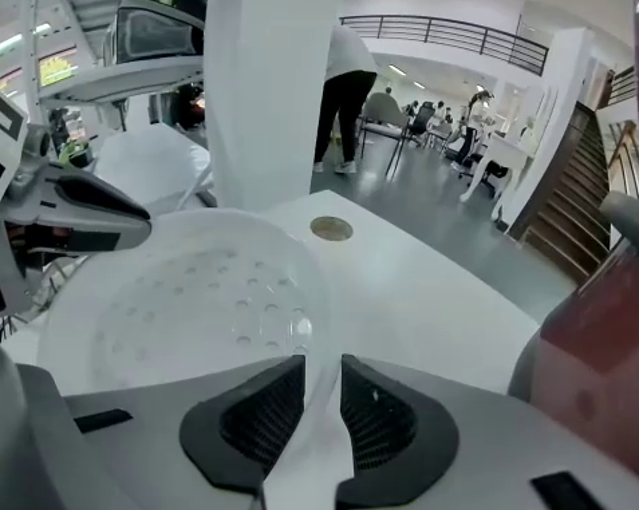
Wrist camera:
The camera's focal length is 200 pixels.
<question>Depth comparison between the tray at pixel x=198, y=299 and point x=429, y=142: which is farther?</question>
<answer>Point x=429, y=142</answer>
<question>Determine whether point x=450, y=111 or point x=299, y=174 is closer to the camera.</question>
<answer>Point x=299, y=174</answer>
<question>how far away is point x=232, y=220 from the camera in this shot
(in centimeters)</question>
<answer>Roughly 17.8 cm</answer>
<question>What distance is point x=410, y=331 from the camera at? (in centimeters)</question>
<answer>Roughly 17.3 cm</answer>
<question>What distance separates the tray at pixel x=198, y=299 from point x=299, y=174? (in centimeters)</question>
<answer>Roughly 51.7 cm</answer>
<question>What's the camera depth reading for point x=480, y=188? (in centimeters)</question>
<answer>Roughly 232.0 cm</answer>
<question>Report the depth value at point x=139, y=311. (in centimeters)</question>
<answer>Roughly 14.4 cm</answer>
